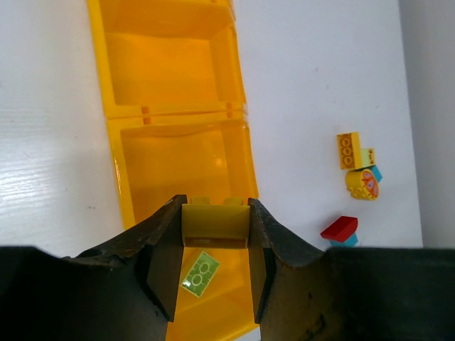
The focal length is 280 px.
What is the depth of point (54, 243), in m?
0.28
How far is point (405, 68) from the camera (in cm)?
66.3
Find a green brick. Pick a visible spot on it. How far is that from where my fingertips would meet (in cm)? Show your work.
Where the fingertips would meet: pixel (216, 204), depth ≈ 14.9 cm
Green brick: pixel (200, 273), depth ≈ 33.4 cm
Forward = object depth - fingertip depth = 33.4 - 14.9 = 18.5 cm
Right of the fingertips ≈ -2.7 cm
Down from the fingertips ≈ 10.4 cm
Straight-line distance = √(forward² + right² + down²) = √(18.5² + (-2.7)² + 10.4²) = 21.4 cm
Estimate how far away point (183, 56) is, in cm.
35.1
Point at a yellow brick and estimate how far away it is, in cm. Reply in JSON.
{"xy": [215, 224], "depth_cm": 12.9}
